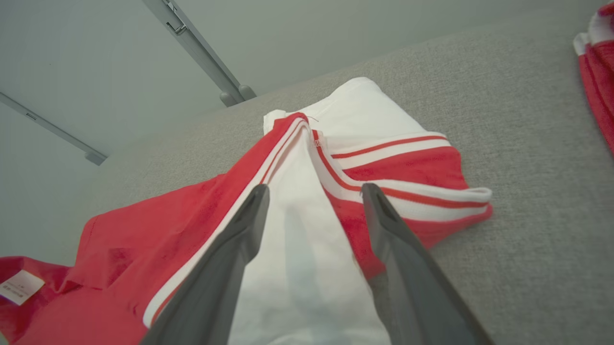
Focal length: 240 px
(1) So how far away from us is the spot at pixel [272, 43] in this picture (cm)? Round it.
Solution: 54
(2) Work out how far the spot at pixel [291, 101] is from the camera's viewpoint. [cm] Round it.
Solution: 25
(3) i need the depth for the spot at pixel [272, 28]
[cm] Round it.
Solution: 51
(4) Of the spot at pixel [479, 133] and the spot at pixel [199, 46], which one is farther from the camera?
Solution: spot at pixel [199, 46]
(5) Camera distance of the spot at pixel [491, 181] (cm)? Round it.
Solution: 12
